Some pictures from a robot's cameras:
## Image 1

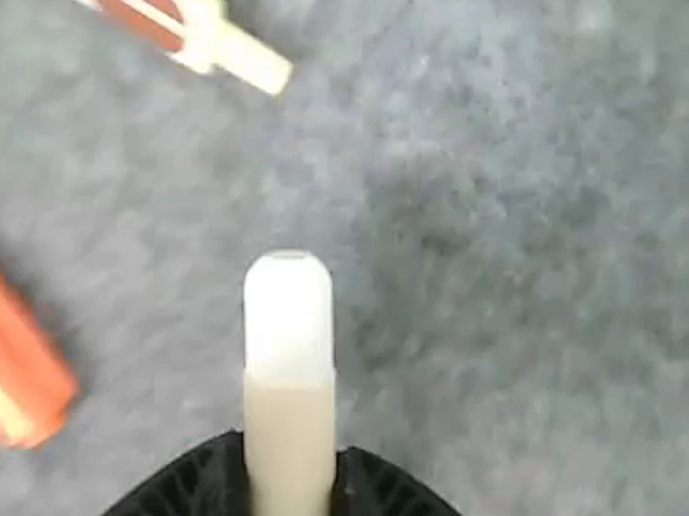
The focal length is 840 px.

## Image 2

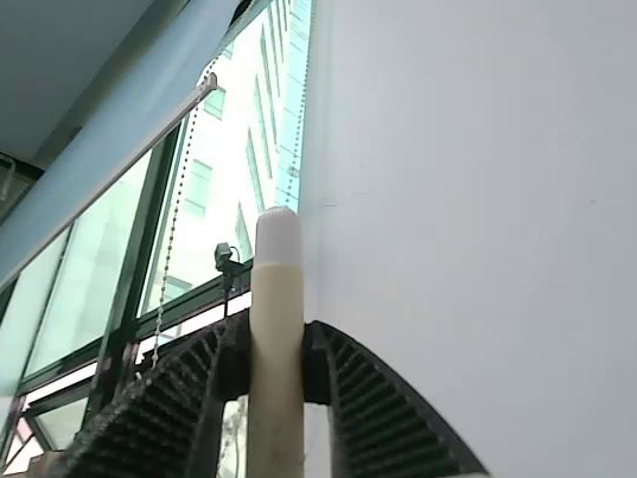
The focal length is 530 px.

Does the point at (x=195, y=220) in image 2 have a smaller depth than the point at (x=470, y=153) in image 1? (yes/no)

no

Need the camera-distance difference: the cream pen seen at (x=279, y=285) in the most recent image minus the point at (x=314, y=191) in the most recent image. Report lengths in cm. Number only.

-74.6

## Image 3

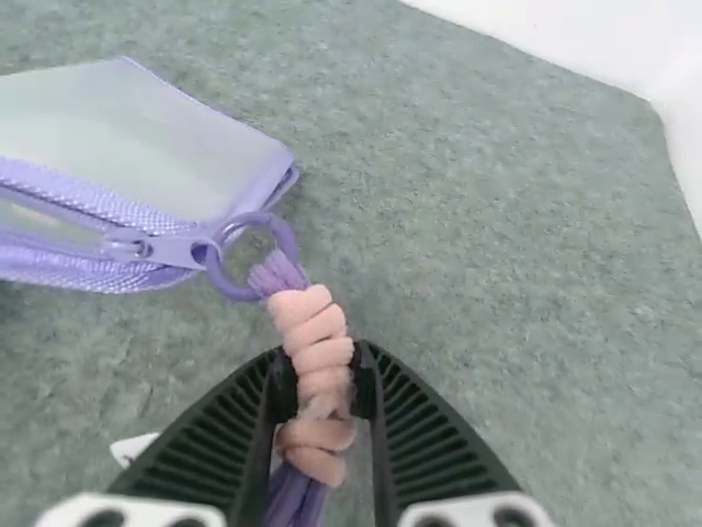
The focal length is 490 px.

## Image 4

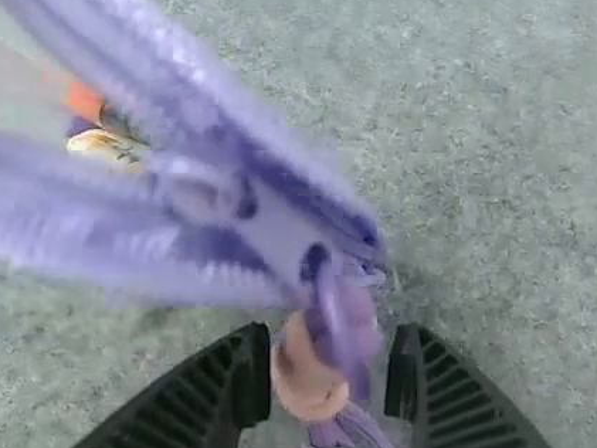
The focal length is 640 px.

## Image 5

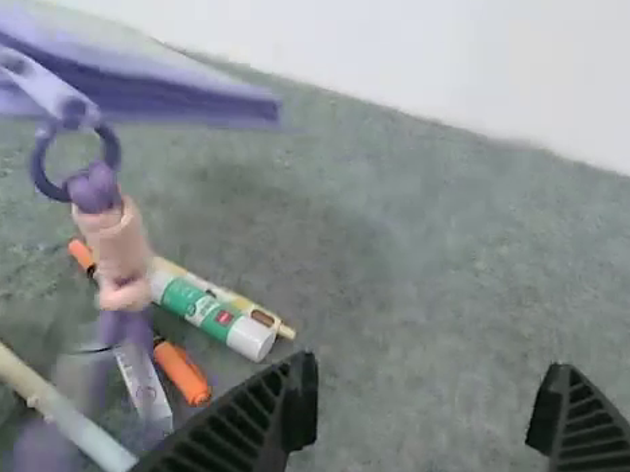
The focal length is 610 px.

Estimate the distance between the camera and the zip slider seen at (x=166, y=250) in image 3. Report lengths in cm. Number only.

15.1

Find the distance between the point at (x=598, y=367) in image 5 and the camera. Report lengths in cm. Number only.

37.5

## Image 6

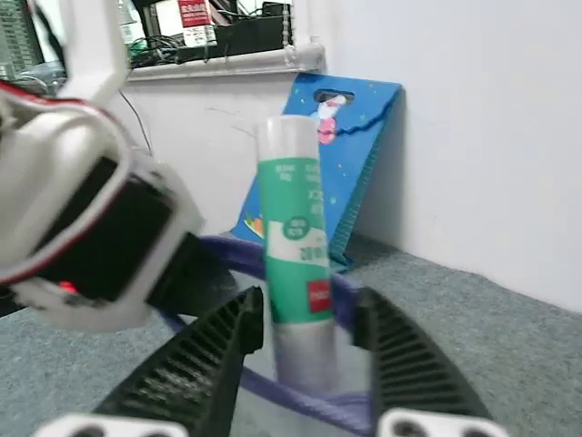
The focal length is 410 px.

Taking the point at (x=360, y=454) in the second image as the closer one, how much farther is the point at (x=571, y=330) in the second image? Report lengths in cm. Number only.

40.0

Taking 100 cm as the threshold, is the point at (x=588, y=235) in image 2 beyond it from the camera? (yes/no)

no

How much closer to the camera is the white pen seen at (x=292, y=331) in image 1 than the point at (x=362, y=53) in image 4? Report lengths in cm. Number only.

20.4

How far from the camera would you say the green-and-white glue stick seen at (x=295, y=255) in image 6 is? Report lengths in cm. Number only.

11.9

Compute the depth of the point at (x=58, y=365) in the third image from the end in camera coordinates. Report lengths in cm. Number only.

23.9

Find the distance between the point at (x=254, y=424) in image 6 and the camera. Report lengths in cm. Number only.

32.8

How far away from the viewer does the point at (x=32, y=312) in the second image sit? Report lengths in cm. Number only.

203.7

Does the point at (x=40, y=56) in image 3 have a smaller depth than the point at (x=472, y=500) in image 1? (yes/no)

no

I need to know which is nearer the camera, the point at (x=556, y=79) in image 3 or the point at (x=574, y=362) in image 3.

point at (x=574, y=362) in image 3

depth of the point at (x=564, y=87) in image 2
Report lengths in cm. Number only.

60.0

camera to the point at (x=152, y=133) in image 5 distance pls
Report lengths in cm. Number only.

49.9

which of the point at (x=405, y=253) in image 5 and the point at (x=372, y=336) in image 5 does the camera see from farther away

point at (x=405, y=253) in image 5

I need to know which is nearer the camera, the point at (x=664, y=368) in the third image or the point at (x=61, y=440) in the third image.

point at (x=61, y=440) in the third image

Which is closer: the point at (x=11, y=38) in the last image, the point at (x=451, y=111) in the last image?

point at (x=451, y=111) in the last image

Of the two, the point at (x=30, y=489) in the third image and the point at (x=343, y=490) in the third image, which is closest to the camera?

point at (x=30, y=489) in the third image

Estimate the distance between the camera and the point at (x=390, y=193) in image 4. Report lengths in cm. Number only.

27.7

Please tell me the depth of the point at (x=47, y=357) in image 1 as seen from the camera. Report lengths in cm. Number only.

13.8

